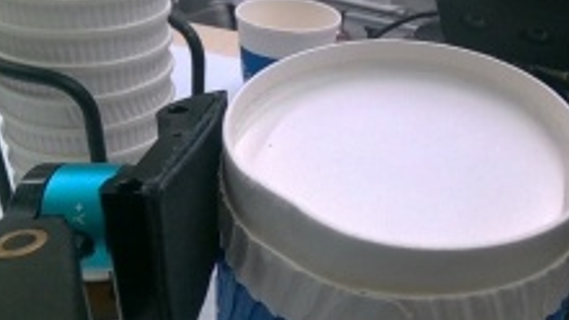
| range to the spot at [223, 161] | 9.0 cm |
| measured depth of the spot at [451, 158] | 9.0 cm |
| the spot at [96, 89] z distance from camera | 24.1 cm |
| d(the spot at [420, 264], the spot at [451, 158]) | 2.7 cm |
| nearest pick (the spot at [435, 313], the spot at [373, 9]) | the spot at [435, 313] |
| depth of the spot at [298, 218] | 7.5 cm |
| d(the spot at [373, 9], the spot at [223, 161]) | 272.2 cm |
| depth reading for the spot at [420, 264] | 6.9 cm |
